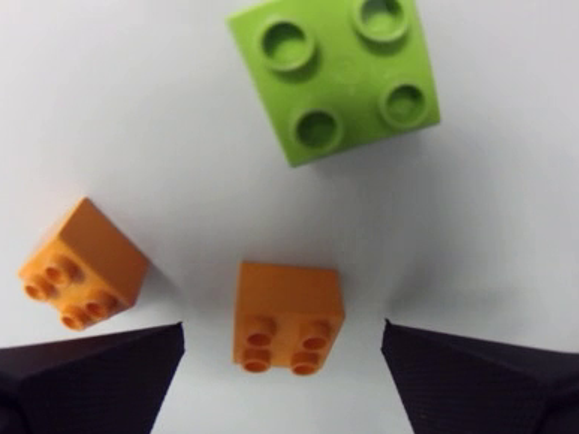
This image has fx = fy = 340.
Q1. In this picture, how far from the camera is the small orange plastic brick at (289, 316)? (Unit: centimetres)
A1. approx. 9.3 cm

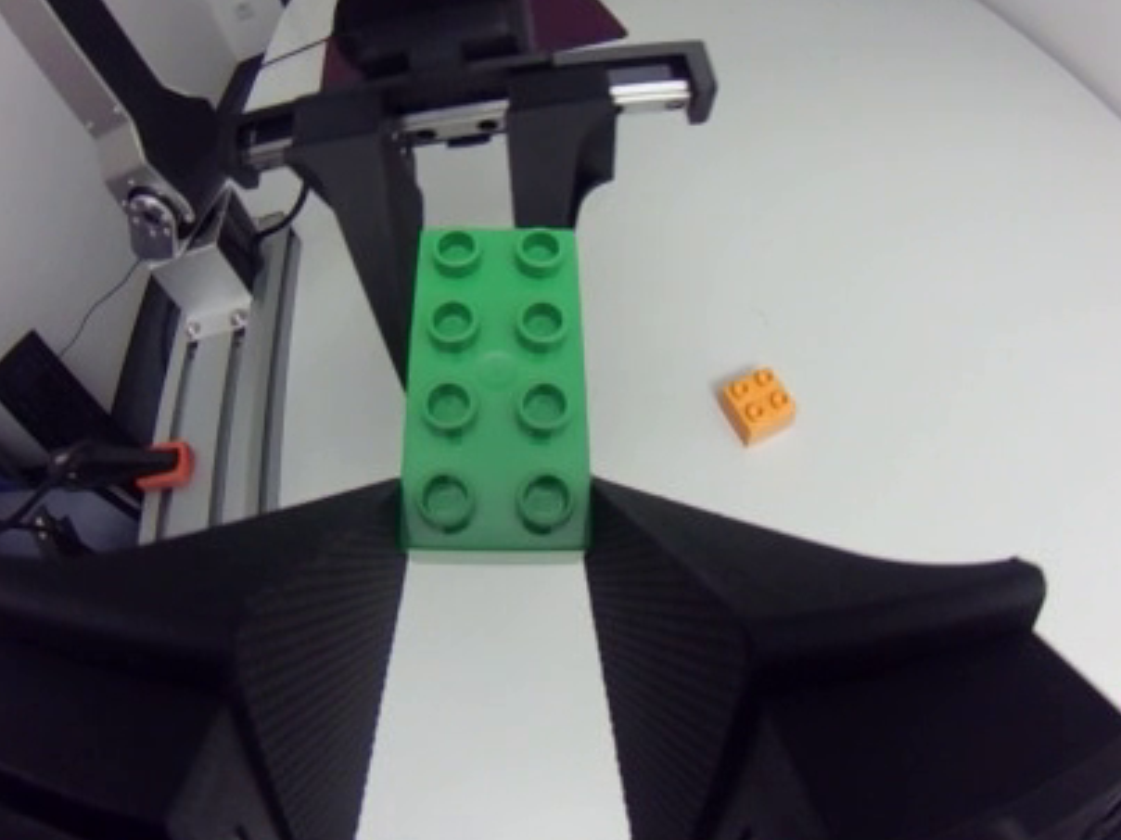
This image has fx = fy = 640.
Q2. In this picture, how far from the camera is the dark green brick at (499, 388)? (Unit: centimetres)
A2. approx. 11.3 cm

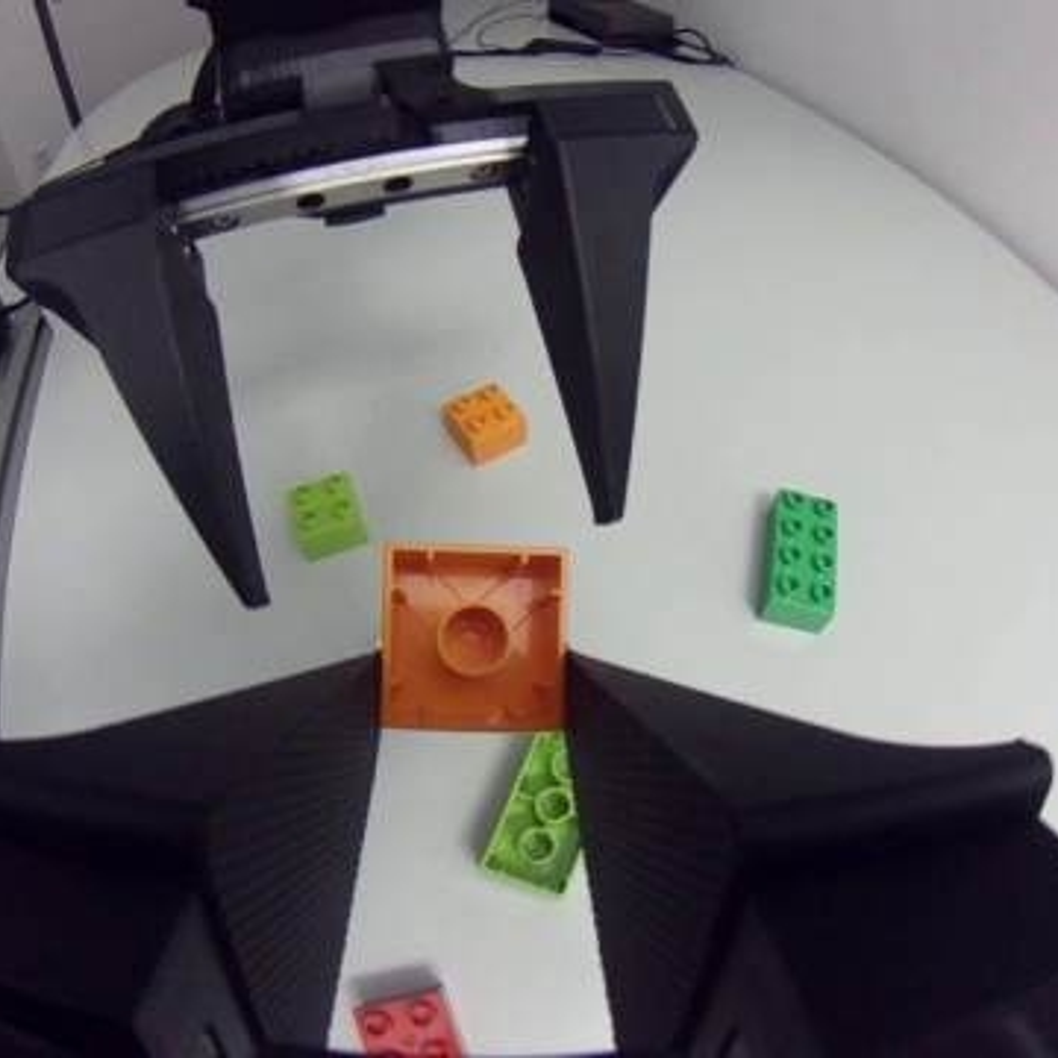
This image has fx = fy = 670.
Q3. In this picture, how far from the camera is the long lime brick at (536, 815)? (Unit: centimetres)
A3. approx. 21.5 cm

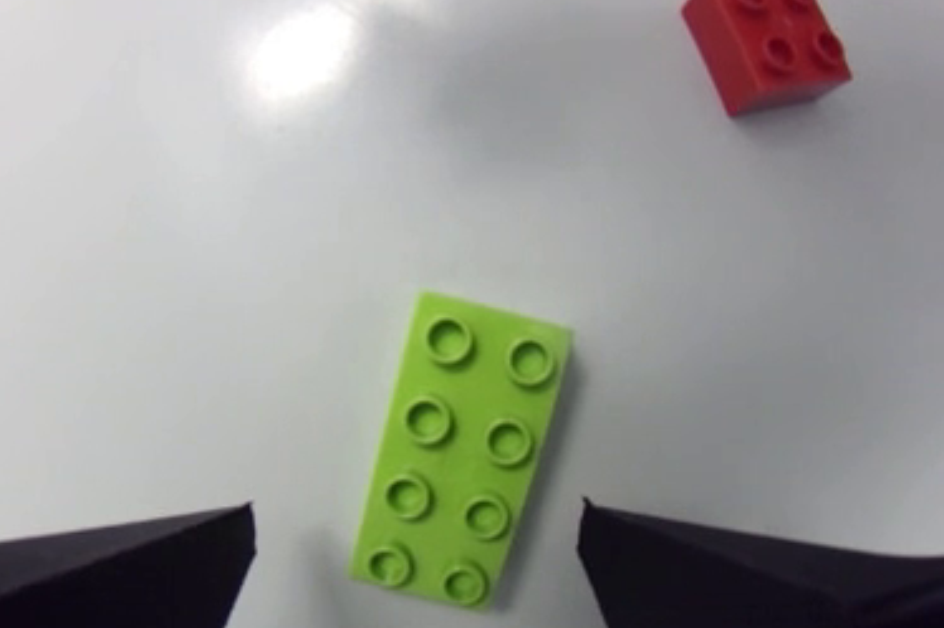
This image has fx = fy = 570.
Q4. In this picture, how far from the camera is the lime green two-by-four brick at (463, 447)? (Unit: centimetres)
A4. approx. 11.8 cm

